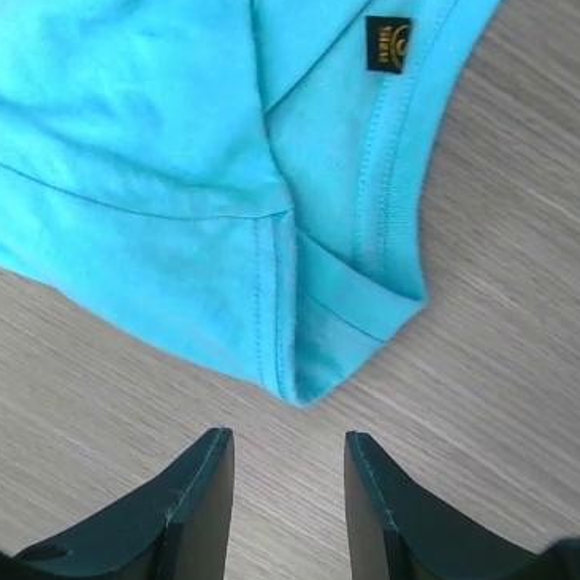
Are the jaws nearer the small dark label @ (x=387, y=32) or the turquoise cloth @ (x=194, y=162)?
=> The turquoise cloth
